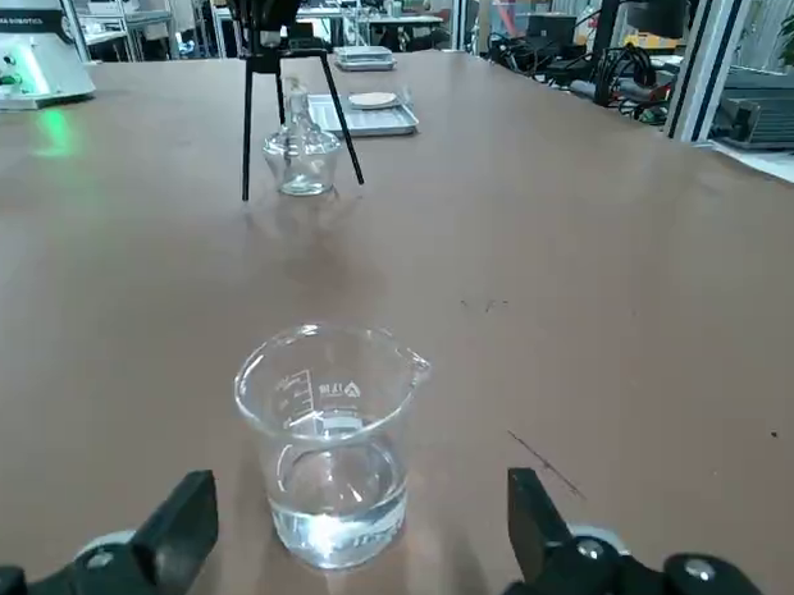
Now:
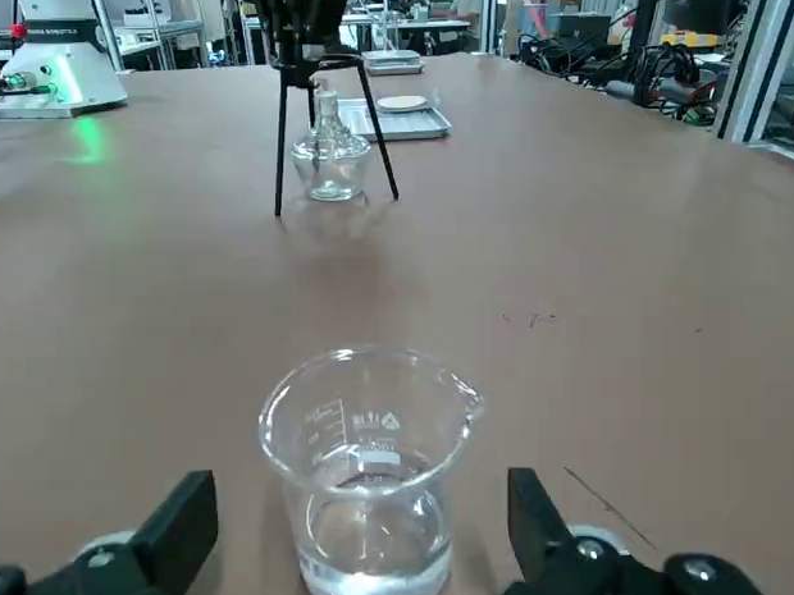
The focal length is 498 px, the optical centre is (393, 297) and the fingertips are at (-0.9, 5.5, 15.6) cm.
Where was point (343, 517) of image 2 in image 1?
[311, 470]
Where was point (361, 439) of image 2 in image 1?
[327, 407]
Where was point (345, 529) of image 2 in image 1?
[312, 480]
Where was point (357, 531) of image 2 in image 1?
[323, 481]
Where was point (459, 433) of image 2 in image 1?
[408, 392]
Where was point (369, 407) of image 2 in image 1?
[333, 378]
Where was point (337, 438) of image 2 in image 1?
[305, 405]
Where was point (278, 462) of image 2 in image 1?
[251, 416]
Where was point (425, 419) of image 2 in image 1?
[382, 386]
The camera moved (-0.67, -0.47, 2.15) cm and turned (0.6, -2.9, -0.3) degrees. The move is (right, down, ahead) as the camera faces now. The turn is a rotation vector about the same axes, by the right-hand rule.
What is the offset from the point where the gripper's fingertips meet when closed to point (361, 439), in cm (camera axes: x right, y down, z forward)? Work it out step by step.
Same point in image 1: (327, 407)
Lens distortion: small
With the camera's turn undone = (327, 407) rotated by (-0.6, 2.9, 0.3) degrees = (352, 412)
Disparity in y = 412 - 439 = -27 px
Pixels from centre = 412 - 297 = 115 px
Depth = (focal length * move down - pixels from centre * move ahead) / disparity = (498 * (-0.47) - 115 * 2.15) / (-27) = (-234.06 - 247.25) / (-27) = -481.31 / (-27) = 17.8 cm
Right of the camera = (x - centre x) * depth / focal length = (361 - 393) * 17.8 / 498 = -1.1 cm
Down from the camera = (y - centre y) * depth / focal length = (439 - 297) * 17.8 / 498 = 5.1 cm
From the fingertips = (right, down, depth) - fingertips = (-1.1, 5.1, 17.8) - (-0.9, 5.5, 15.6) = (-0.2, -0.4, 2.2) cm
Would the fingertips close on that exact spot? no
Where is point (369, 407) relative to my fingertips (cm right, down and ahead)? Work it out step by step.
Same point in image 1: (333, 378)
Lens distortion: small
With the camera's turn undone = (333, 378) rotated by (-0.6, 2.9, 0.3) degrees = (358, 383)
Disparity in y = 383 - 407 = -24 px
Pixels from centre = 383 - 297 = 86 px
Depth = (focal length * move down - pixels from centre * move ahead) / disparity = (498 * (-0.47) - 86 * 2.15) / (-24) = (-234.06 - 184.9) / (-24) = -418.96 / (-24) = 17.5 cm
Right of the camera = (x - centre x) * depth / focal length = (369 - 393) * 17.5 / 498 = -0.8 cm
Down from the camera = (y - centre y) * depth / focal length = (407 - 297) * 17.5 / 498 = 3.9 cm
From the fingertips = (right, down, depth) - fingertips = (-0.8, 3.9, 17.5) - (-0.9, 5.5, 15.6) = (0.1, -1.6, 1.9) cm
Would the fingertips close on that exact spot? no
